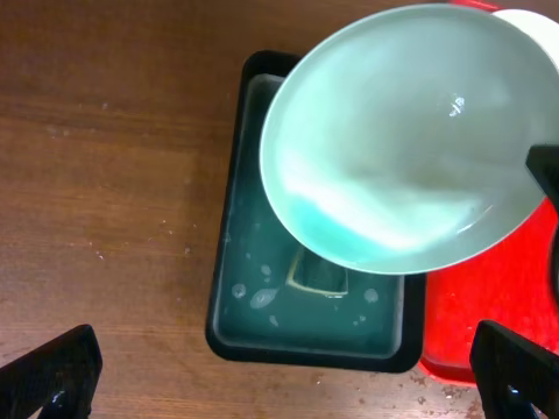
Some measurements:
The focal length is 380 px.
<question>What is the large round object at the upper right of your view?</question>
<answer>A pale bowl</answer>
<question>I need to know if the point located at x=316, y=276 is closer than 20 cm to the camera.</question>
<answer>no</answer>
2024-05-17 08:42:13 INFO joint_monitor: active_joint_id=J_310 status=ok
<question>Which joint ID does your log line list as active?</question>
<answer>J_310</answer>
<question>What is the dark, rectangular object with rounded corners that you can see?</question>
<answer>A tray</answer>
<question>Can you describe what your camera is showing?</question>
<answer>A pale bluish-green bowl is above a dark green tray on a brown wooden surface, with something red on the right and black gripper parts at the edges.</answer>
